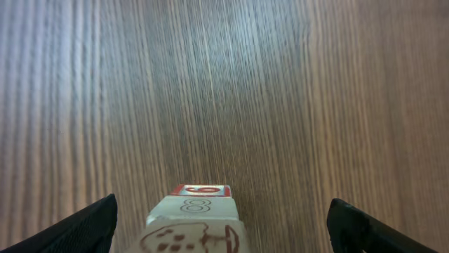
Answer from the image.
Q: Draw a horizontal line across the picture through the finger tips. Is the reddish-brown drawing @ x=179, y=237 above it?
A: Nope.
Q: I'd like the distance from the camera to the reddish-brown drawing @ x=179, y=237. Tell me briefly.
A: The camera is 5.9 centimeters from the reddish-brown drawing @ x=179, y=237.
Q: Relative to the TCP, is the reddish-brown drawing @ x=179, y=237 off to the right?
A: nope
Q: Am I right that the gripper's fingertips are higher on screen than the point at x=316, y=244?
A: Yep.
